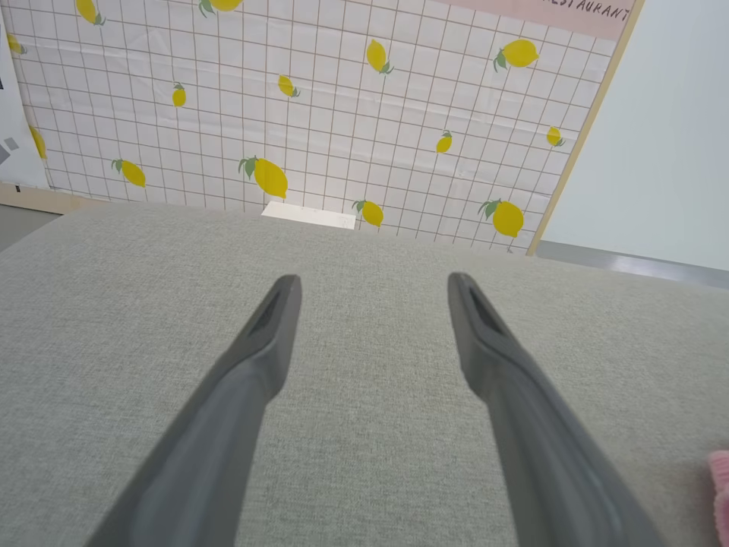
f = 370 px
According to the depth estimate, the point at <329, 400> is 214 millimetres from the camera.
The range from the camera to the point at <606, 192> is 1022 millimetres.
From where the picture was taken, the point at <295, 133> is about 811 millimetres away.
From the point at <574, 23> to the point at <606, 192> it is 505 millimetres.
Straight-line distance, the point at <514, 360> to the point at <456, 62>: 797 millimetres.
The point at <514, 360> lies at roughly 77 millimetres from the camera.
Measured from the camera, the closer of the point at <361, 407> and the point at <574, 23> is the point at <361, 407>.
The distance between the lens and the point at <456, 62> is 724 millimetres.
